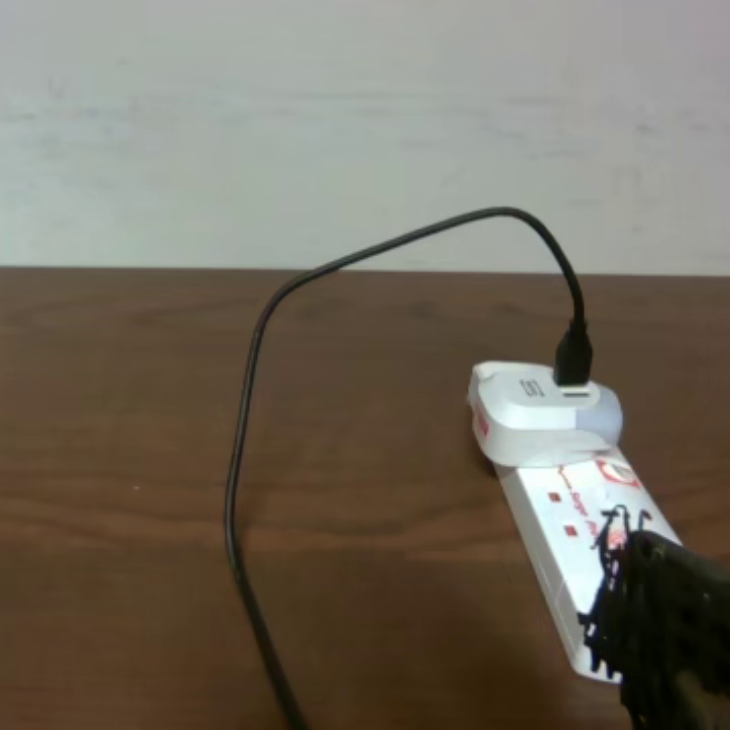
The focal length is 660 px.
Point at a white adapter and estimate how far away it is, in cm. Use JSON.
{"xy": [548, 426], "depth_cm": 32.5}
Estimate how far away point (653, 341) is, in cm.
47.9
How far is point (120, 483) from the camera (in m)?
0.364
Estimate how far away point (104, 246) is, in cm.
62.2
